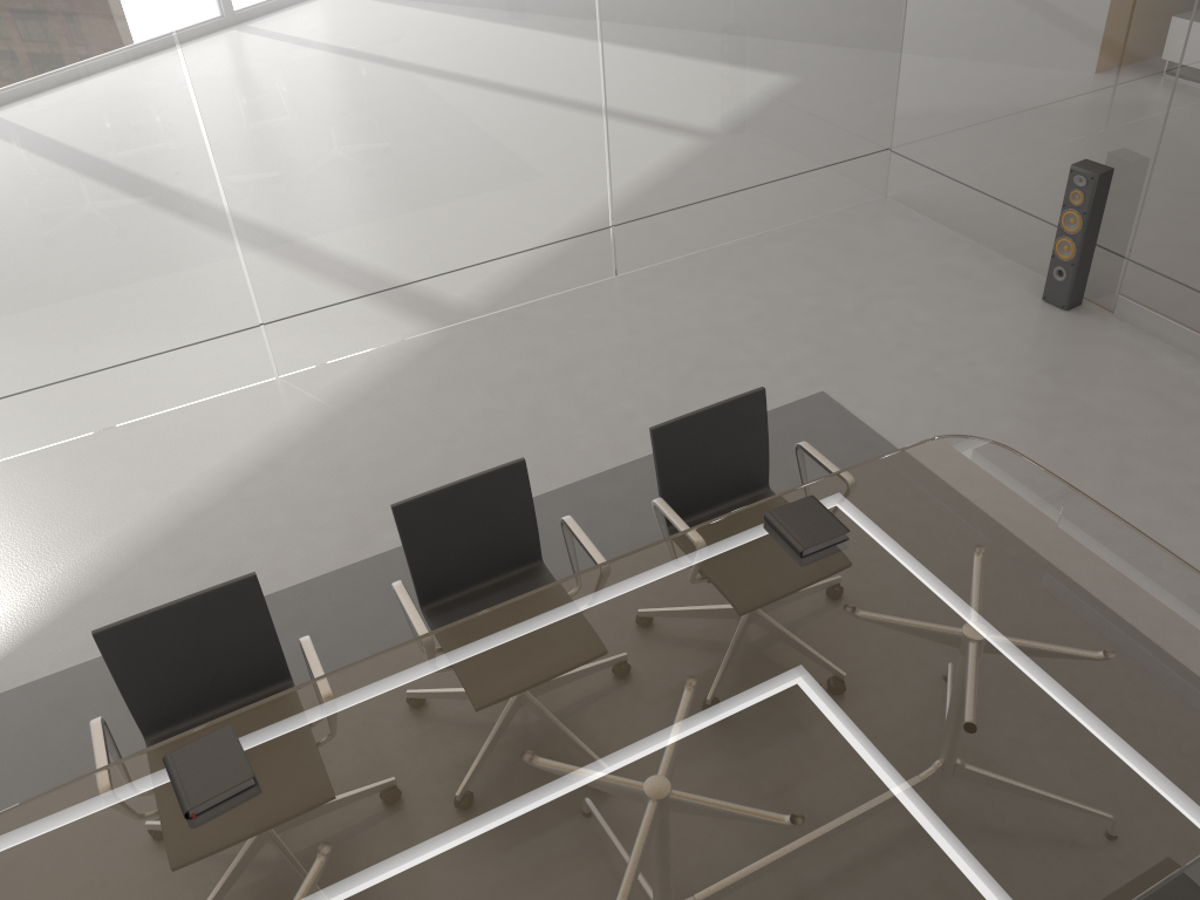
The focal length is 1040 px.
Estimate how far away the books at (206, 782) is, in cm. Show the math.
Endpoints: (175, 794), (247, 759)
Physical size ≈ 18.2 cm
Size in pixels = √((247 − 175)² + (794 − 759)²) = 80 px
Depth = focal length × physical size ÷ size in pixels = 1040 × 18.2 ÷ 80 = 236.6 cm
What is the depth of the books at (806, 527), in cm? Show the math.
Endpoints: (779, 506), (827, 553)
Physical size ≈ 18.6 cm
Size in pixels = √((827 − 779)² + (553 − 506)²) = 67 px
Depth = focal length × physical size ÷ size in pixels = 1040 × 18.6 ÷ 67 = 288.7 cm
